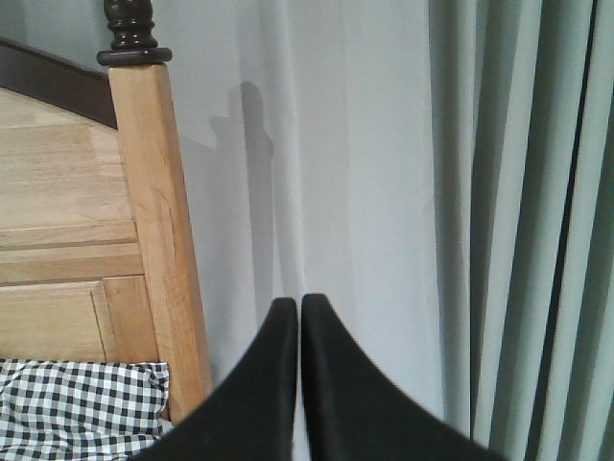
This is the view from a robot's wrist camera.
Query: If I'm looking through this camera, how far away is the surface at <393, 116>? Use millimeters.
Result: around 758 mm
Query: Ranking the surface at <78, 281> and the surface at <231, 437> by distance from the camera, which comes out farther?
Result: the surface at <78, 281>
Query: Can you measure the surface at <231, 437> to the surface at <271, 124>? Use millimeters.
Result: around 716 mm
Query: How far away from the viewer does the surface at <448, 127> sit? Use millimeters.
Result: around 836 mm
